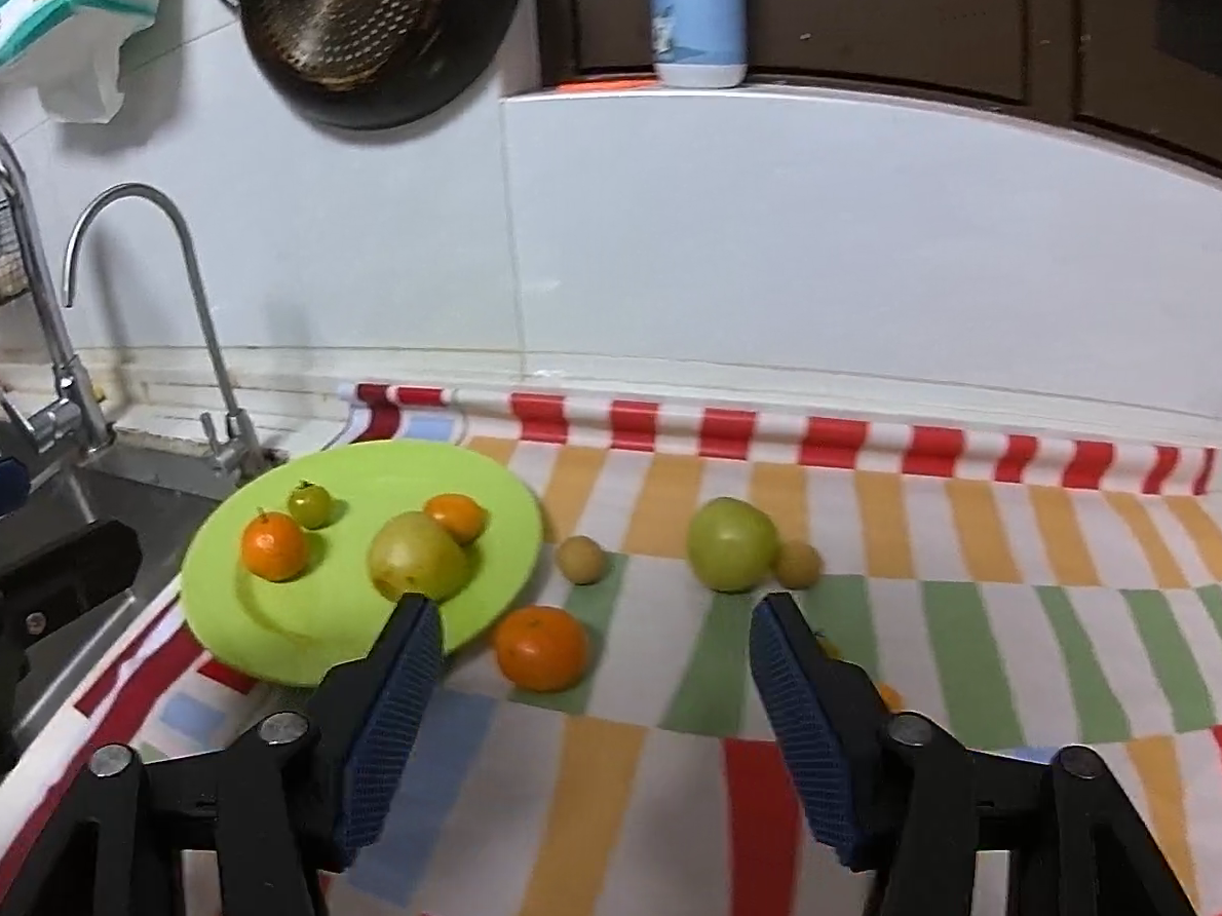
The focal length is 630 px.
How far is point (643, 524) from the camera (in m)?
0.378
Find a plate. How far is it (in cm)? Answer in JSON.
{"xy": [279, 633], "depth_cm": 28.9}
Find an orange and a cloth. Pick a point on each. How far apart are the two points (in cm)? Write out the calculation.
Orange: at (543, 648), depth ≈ 26.1 cm
Cloth: at (793, 838), depth ≈ 20.0 cm
Gap in the image plane ≈ 11.7 cm
Depth gap = 26.1 − 20.0 = 6.1 cm
Straight-line distance = √(gap in the image plane² + depth gap²) = √(11.7² + 6.1²) = 13.2 cm
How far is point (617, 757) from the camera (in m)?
0.241
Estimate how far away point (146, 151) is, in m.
0.439
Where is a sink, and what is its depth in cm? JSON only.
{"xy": [156, 479], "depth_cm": 47.7}
